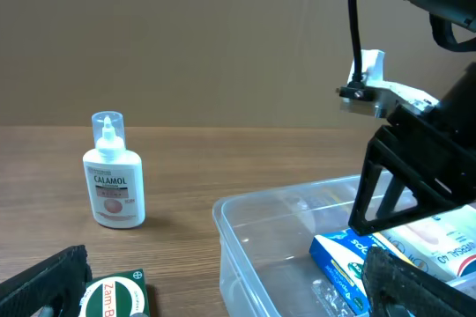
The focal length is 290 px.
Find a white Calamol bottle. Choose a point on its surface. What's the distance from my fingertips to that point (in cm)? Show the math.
Where the fingertips would meet: pixel (224, 260), depth ≈ 9.5 cm
White Calamol bottle: pixel (112, 163), depth ≈ 29.4 cm
Ahead = object depth - fingertip depth = 29.4 - 9.5 = 19.9 cm
Right of the fingertips ≈ -11.7 cm
Down from the fingertips ≈ -2.9 cm
Distance = √(ahead² + right² + down²) = √(19.9² + (-11.7)² + (-2.9)²) = 23.3 cm
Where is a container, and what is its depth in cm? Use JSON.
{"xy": [274, 284], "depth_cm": 29.4}
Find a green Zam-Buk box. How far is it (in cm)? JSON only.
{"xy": [115, 296], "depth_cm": 23.7}
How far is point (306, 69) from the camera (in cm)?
61.0
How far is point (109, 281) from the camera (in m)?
0.249
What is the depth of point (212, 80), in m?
0.588
